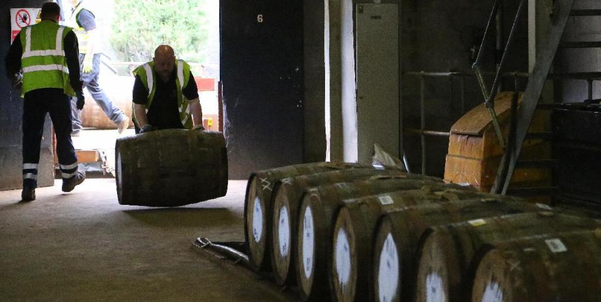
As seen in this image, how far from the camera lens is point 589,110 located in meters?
7.07

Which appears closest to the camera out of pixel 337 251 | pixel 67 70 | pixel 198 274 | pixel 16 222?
pixel 337 251

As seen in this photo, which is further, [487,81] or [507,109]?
[487,81]

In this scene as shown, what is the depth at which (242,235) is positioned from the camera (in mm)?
7223

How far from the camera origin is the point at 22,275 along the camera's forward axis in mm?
5871

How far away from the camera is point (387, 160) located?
9.56 m

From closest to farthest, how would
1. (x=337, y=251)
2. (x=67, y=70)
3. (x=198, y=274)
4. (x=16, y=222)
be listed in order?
(x=337, y=251) → (x=198, y=274) → (x=16, y=222) → (x=67, y=70)

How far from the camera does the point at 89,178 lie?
11.6m

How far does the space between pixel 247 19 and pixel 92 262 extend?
5334mm

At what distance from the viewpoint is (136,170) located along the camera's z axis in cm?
823

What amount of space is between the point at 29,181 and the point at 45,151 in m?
1.17

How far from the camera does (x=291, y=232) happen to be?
4992mm

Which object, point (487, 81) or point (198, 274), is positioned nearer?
point (198, 274)

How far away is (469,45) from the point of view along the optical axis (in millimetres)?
10883

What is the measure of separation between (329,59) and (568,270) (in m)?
7.26

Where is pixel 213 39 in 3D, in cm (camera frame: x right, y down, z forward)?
(-324, -417, 3444)

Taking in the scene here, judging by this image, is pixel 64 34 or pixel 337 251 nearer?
pixel 337 251

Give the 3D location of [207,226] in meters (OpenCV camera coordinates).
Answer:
(-0.78, 0.63, 7.69)

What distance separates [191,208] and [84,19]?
548cm

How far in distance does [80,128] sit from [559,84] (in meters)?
7.06

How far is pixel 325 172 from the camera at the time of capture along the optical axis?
16.9ft

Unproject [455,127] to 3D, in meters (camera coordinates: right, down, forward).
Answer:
(1.46, -0.22, 8.66)

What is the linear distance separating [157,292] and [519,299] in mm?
2884
